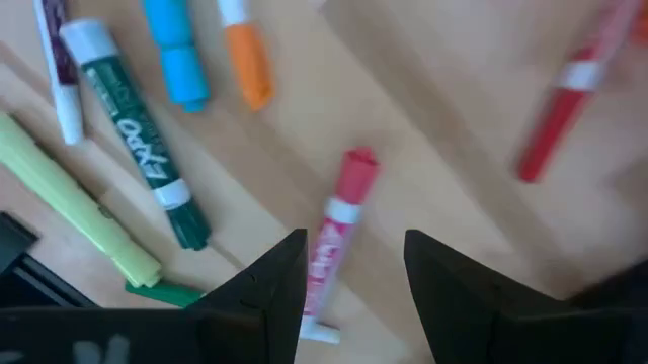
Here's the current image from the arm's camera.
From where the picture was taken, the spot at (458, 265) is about 0.078 meters away.
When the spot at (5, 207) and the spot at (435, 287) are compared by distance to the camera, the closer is the spot at (435, 287).
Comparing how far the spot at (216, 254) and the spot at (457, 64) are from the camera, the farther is the spot at (216, 254).
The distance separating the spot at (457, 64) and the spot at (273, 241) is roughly 0.133 meters.
